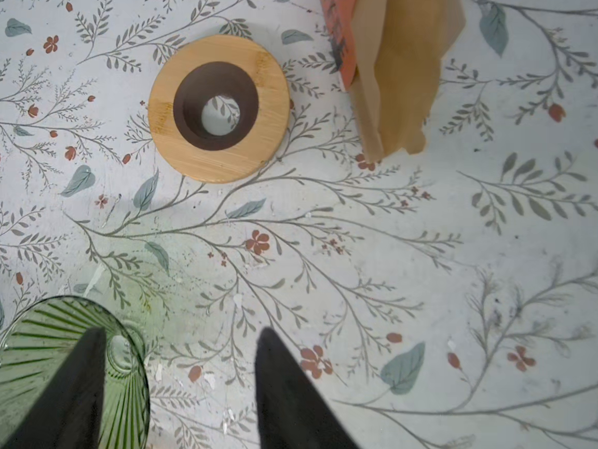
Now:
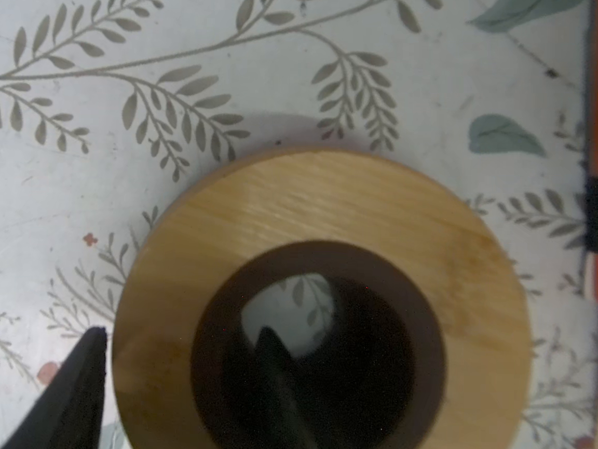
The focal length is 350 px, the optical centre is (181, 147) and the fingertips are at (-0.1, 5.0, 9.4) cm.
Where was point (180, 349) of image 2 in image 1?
[169, 104]
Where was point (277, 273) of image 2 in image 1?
[202, 81]
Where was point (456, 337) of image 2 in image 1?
[261, 87]
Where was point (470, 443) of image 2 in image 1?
[270, 123]
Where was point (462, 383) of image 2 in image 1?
[264, 102]
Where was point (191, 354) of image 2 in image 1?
[171, 106]
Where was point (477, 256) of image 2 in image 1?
[263, 59]
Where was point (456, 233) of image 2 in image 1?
[252, 53]
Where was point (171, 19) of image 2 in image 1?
[168, 22]
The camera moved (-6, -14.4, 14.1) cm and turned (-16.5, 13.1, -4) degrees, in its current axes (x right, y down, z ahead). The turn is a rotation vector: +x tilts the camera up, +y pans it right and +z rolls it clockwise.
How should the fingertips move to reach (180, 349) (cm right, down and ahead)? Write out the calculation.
Match in image 1: (169, 104)
Lens distortion: small
With the camera's turn undone = (169, 104) rotated by (16.5, -13.1, 4) degrees = (89, -13)
Shift in y = -13 - 349 = -362 px
Pixels from centre = -13 - 147 = -160 px
Depth = (focal length * move down - pixels from centre * move ahead) / shift = (350 * (-14.4) - (-160) * 14.1) / (-362) = (-5040 - (-2256)) / (-362) = -2784 / (-362) = 7.7 cm
Right of the camera ≈ 0.0 cm
Down from the camera ≈ 4.2 cm
Offset = (right, down, depth) - fingertips = (0.0, 4.2, 7.7) - (-0.1, 5.0, 9.4) = (0.1, -0.8, -1.7) cm
Would closing now pinch that exact spot? maybe
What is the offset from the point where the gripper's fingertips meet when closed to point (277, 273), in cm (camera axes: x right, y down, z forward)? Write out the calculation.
Match in image 1: (202, 81)
Lens distortion: small
With the camera's turn undone = (202, 81) rotated by (16.5, -13.1, 4) degrees = (128, -36)
Shift in y = -36 - 273 = -309 px
Pixels from centre = -36 - 147 = -183 px
Depth = (focal length * move down - pixels from centre * move ahead) / shift = (350 * (-14.4) - (-183) * 14.1) / (-309) = (-5040 - (-2580.3)) / (-309) = -2459.7 / (-309) = 8.0 cm
Right of the camera ≈ 2.2 cm
Down from the camera ≈ 2.7 cm
Offset = (right, down, depth) - fingertips = (2.2, 2.7, 8.0) - (-0.1, 5.0, 9.4) = (2.3, -2.3, -1.4) cm
Would closing now pinch that exact spot? no
